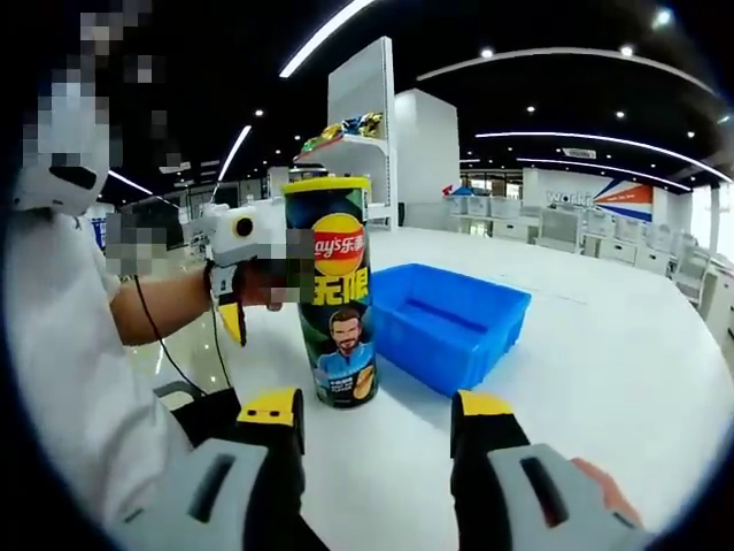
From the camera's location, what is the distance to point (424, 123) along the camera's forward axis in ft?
8.653

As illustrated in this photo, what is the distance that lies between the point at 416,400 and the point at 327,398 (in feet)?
0.293

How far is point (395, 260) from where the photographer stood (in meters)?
0.752

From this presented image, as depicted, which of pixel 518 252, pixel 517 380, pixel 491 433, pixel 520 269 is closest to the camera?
pixel 491 433

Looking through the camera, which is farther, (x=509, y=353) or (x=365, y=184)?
(x=509, y=353)

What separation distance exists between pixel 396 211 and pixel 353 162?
433 mm

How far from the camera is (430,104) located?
2.651 metres

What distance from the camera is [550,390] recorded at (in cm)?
19.0

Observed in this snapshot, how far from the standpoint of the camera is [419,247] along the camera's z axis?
0.913 m

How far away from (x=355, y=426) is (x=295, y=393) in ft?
0.449

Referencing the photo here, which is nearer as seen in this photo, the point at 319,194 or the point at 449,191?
the point at 319,194

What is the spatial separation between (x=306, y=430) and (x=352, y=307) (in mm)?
129

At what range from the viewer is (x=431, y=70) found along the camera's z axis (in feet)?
7.359

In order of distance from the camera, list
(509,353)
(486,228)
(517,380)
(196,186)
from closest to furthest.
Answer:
(517,380), (509,353), (486,228), (196,186)

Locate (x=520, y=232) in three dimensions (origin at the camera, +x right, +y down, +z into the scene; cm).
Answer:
(156.3, -43.9, 208.5)

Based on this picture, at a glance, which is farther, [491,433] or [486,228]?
[486,228]

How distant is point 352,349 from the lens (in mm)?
194

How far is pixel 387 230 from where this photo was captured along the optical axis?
55.67 inches

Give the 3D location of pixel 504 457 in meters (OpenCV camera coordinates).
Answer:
(0.040, 0.054, 0.048)

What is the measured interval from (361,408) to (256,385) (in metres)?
0.130

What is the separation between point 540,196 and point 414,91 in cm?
518.3

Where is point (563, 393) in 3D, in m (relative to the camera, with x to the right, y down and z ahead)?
(0.216, 0.133, 0.178)

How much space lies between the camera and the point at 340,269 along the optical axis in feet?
0.560
